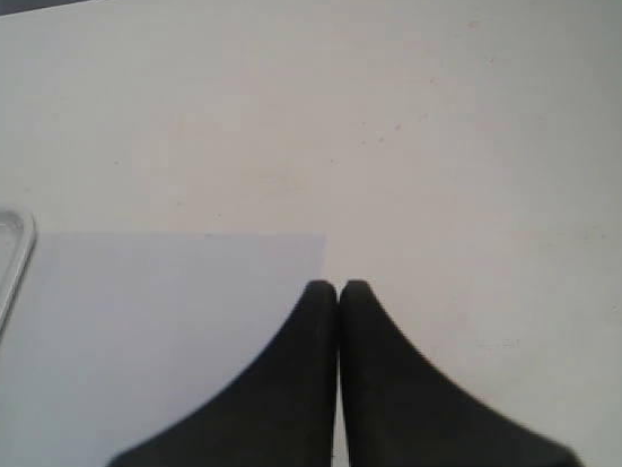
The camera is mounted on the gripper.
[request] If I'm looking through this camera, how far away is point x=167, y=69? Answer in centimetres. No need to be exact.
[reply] about 43 centimetres
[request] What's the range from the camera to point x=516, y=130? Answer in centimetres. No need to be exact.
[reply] about 33 centimetres
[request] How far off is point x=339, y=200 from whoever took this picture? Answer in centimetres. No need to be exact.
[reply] about 33 centimetres
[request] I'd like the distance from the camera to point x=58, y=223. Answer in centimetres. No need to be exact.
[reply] about 37 centimetres
